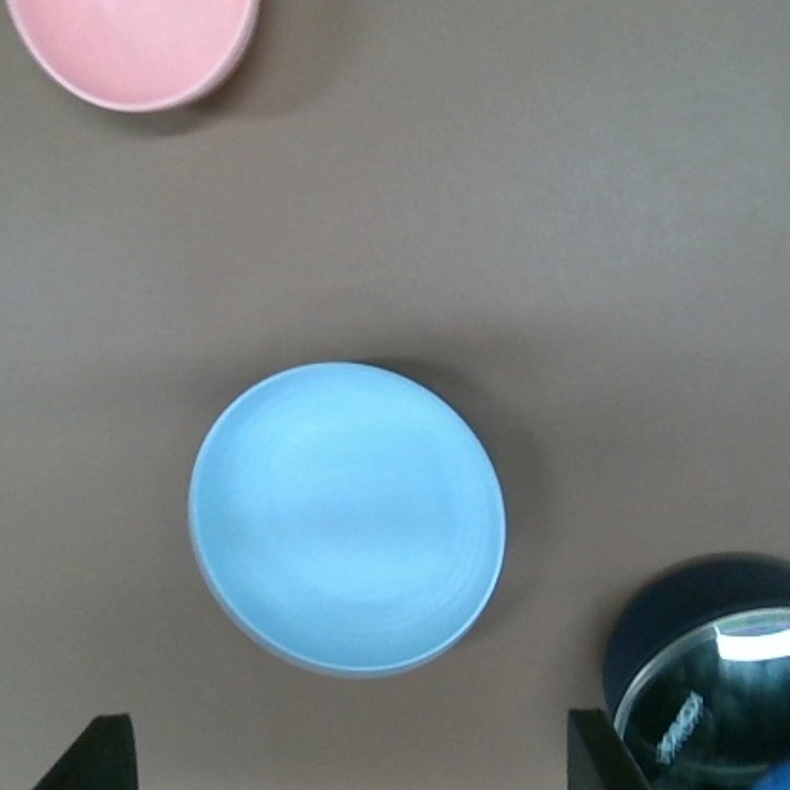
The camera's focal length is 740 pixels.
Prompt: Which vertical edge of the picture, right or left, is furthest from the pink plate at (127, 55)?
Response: right

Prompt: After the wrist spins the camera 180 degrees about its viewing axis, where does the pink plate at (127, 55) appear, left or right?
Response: right

